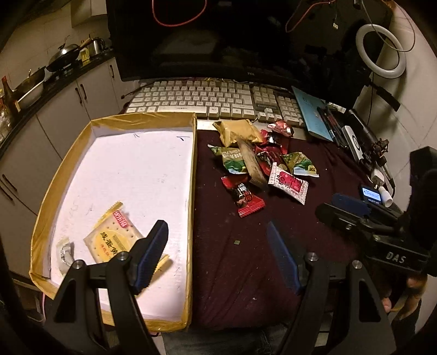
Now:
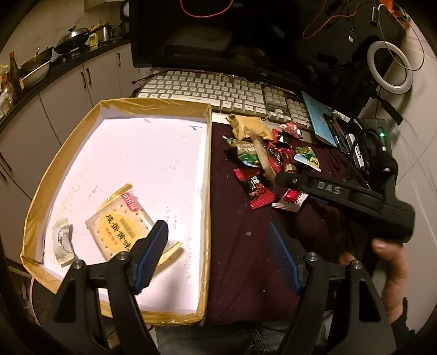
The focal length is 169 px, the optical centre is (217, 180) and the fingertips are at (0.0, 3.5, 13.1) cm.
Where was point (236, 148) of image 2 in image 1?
[222, 157]
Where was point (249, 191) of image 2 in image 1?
[236, 199]
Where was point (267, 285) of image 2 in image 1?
[259, 291]
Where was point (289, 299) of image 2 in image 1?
[285, 302]
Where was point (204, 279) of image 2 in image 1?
[187, 290]
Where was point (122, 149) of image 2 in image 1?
[113, 167]
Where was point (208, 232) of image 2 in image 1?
[190, 245]
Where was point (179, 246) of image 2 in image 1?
[168, 258]
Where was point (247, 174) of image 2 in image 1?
[234, 182]
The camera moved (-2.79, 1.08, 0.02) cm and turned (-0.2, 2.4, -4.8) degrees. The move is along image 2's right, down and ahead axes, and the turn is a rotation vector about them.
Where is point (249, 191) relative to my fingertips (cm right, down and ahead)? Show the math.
Same point in image 1: (236, 199)
Lens distortion: small
Corrected for the turn = (236, 199) rotated by (0.2, -2.4, 4.8) degrees = (227, 200)
Disparity in x = 227 − 249 = -22 px
Pixels from centre = 227 − 217 = 10 px
Depth = (focal length × move right − pixels from centre × move ahead) ÷ disparity = (169 × (-2.79) − 10 × 0.02) ÷ (-22) = (-471.51 − 0.2) ÷ (-22) = -471.71 ÷ (-22) = 21.4 cm
Right of the camera = (x − centre x) × depth ÷ focal length = (249 − 217) × 21.4 ÷ 169 = 4.1 cm
Down from the camera = (y − centre y) × depth ÷ focal length = (191 − 180) × 21.4 ÷ 169 = 1.4 cm
From the fingertips = (right, down, depth) − fingertips = (4.1, 1.4, 21.4) − (0.0, 3.5, 13.1) = (4.1, -2.1, 8.3) cm
If I closed now, would that point be between the fingertips? no
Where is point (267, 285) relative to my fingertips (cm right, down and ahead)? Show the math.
Same point in image 1: (259, 291)
Lens distortion: too large to triangulate
Depth ≈ 15.3 cm
Right of the camera ≈ 5.6 cm
Down from the camera ≈ 11.5 cm
From the fingertips = (right, down, depth) − fingertips = (5.6, 11.5, 15.3) − (0.0, 3.5, 13.1) = (5.6, 8.0, 2.2) cm
If I closed now, would that point be between the fingertips? no
